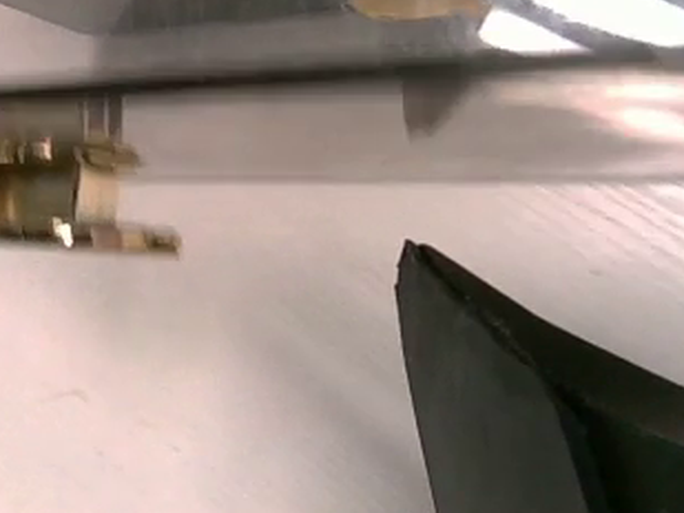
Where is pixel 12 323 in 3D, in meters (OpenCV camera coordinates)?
(-0.148, 0.031, 0.379)

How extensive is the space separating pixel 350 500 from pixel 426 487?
0.028m

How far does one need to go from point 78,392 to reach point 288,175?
132 millimetres

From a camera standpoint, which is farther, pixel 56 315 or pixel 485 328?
pixel 56 315

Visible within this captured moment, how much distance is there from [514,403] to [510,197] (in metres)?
0.203

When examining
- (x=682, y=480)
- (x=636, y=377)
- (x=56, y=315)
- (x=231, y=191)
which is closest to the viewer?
(x=682, y=480)

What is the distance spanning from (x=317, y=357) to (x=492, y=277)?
69 millimetres

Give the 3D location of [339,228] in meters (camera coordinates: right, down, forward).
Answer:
(-0.001, -0.010, 0.318)

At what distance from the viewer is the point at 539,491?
0.092 m

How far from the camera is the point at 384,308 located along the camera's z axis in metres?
0.310

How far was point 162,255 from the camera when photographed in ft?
1.142

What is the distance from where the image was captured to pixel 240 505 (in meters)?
0.329

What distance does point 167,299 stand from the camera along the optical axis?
0.346 m

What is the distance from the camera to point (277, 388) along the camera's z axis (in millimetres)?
325

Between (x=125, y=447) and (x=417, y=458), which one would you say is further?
(x=125, y=447)

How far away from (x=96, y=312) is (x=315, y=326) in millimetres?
102

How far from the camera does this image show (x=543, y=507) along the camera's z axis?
0.297 ft

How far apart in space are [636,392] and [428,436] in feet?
0.161

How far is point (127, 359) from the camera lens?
353 millimetres

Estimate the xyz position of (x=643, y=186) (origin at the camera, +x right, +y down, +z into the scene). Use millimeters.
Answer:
(91, -22, 278)

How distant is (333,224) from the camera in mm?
319

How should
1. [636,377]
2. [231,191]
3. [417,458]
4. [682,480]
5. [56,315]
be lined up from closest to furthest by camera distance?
[682,480]
[636,377]
[417,458]
[231,191]
[56,315]

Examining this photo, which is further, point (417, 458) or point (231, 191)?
point (231, 191)
